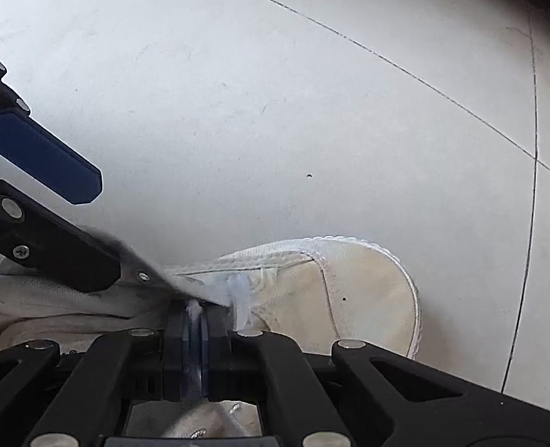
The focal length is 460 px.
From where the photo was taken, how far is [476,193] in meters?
0.313

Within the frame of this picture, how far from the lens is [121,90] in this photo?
271 millimetres

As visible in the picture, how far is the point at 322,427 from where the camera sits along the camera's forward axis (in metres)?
0.065

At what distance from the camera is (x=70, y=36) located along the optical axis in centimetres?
28.3

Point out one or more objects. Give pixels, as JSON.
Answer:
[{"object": "lace", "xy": [195, 309]}]

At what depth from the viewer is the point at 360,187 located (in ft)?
0.930

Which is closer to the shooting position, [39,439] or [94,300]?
[39,439]

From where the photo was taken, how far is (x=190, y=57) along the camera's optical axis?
300mm

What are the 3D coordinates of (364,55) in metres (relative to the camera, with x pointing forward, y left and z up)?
(0.349, -0.074, 0.131)

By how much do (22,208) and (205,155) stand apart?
0.152 meters

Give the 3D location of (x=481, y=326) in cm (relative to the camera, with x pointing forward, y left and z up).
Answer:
(26.6, -13.0, -6.4)

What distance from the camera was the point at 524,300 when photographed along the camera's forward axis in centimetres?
28.6

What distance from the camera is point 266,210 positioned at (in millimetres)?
258

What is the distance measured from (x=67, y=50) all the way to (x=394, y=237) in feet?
0.804

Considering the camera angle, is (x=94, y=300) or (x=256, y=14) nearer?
(x=94, y=300)

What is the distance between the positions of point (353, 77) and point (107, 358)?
0.979 feet

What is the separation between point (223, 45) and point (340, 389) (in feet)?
0.921
